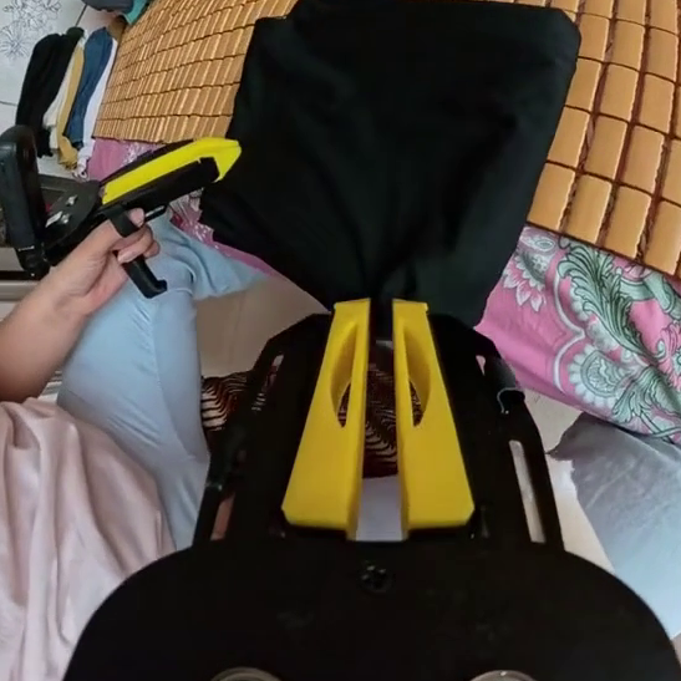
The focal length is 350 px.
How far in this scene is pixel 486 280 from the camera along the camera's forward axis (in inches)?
7.92

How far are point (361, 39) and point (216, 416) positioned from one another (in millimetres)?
444

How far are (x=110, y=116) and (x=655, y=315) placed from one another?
0.95 m

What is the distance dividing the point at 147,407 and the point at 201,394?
0.10 m

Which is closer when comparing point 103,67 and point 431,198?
point 431,198

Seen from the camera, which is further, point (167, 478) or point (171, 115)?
point (171, 115)

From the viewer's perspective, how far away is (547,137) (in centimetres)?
16.4

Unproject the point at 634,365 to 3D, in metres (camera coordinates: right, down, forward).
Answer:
(0.180, 0.020, 0.168)

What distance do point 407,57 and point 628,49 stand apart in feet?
0.52

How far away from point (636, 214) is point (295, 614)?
0.24m

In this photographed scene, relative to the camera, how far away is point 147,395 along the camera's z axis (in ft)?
1.23

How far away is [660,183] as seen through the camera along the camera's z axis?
138mm

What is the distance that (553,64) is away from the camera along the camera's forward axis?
14.0 centimetres

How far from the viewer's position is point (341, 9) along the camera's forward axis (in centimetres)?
21.4

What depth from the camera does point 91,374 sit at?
36.0 cm

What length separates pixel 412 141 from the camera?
20.7cm

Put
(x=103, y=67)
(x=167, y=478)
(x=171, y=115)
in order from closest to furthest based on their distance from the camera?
1. (x=167, y=478)
2. (x=171, y=115)
3. (x=103, y=67)

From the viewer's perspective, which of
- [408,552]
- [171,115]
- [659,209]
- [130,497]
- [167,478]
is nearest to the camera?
[408,552]

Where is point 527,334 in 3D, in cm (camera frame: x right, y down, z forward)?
(12.3, -0.2, 21.0)

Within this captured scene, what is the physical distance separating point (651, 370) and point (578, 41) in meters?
0.22

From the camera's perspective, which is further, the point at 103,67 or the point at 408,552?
the point at 103,67

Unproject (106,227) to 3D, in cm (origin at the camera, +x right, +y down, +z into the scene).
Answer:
(-17.9, -8.0, 22.4)

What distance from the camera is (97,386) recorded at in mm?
353
